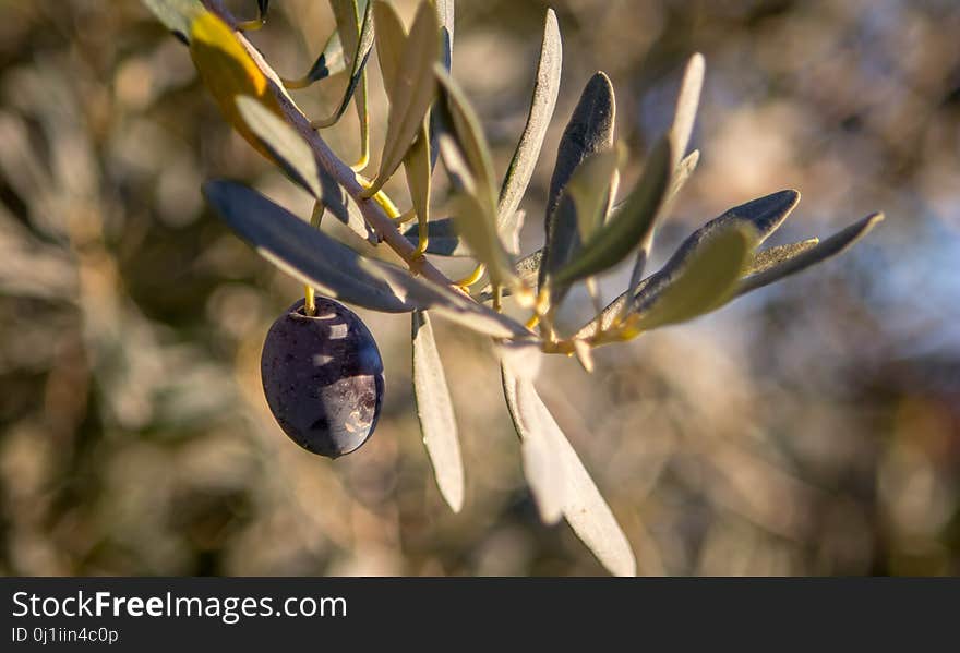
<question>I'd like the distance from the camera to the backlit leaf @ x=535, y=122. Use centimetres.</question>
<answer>20.7 cm</answer>
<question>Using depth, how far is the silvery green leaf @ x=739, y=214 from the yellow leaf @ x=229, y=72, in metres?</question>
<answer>0.074 m</answer>
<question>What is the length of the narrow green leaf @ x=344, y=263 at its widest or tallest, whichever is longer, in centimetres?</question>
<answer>4.4 cm</answer>
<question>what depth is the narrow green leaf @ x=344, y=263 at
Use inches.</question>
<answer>6.9 in</answer>
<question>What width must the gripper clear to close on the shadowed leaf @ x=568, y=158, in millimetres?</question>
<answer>8 mm</answer>
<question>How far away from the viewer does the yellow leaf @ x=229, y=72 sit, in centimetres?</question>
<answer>18.1 cm</answer>
